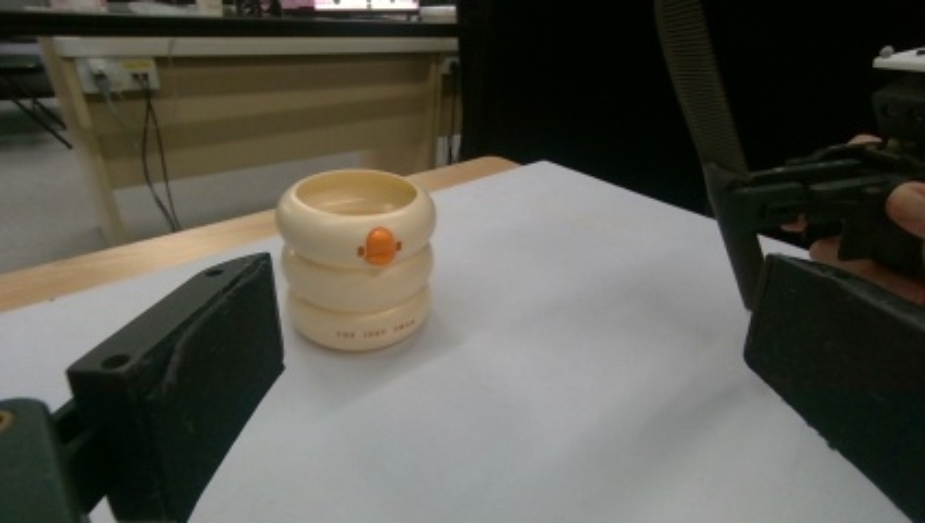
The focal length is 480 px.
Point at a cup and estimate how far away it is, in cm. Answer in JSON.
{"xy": [354, 260], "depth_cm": 27.7}
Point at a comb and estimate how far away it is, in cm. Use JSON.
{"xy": [705, 120], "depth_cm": 25.1}
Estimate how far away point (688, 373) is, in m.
0.331
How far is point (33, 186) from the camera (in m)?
2.138
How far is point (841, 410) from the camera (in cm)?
7.3
